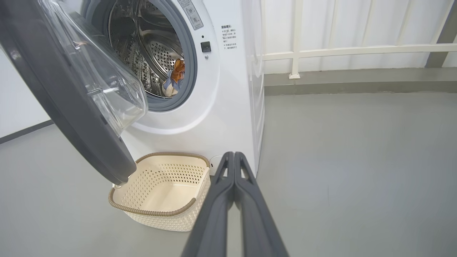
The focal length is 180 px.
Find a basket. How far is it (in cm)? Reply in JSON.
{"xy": [161, 193], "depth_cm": 63.4}
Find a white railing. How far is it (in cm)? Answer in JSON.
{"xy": [357, 50], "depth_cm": 101.3}
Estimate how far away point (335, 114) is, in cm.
90.9
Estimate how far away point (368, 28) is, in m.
0.952
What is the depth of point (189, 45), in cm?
40.2
